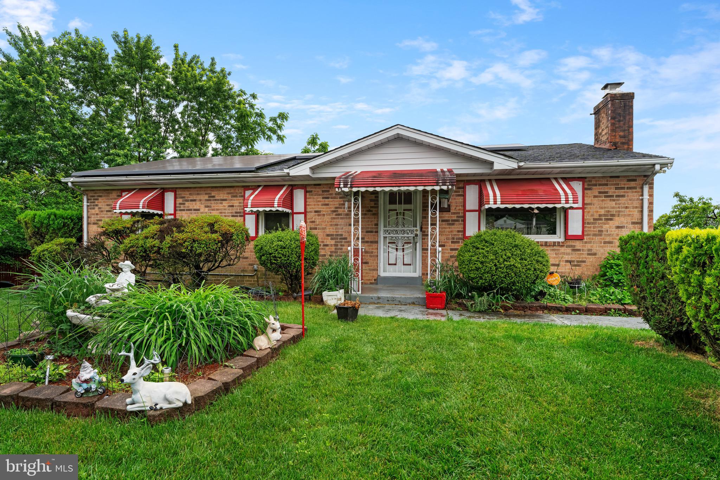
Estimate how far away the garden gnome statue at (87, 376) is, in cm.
286.1
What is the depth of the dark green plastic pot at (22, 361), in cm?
352.3
